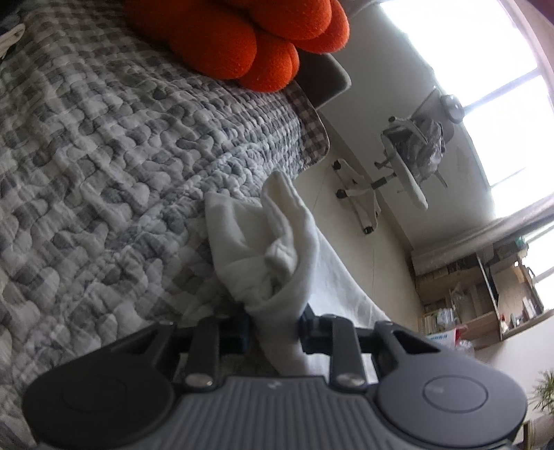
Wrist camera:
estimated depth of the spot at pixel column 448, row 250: 2037 millimeters
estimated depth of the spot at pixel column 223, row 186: 231 millimeters
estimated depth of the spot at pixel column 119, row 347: 72 millimeters
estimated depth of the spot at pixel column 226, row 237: 158 millimeters
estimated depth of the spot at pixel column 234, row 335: 100 millimeters
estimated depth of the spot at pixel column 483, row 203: 1859 millimeters
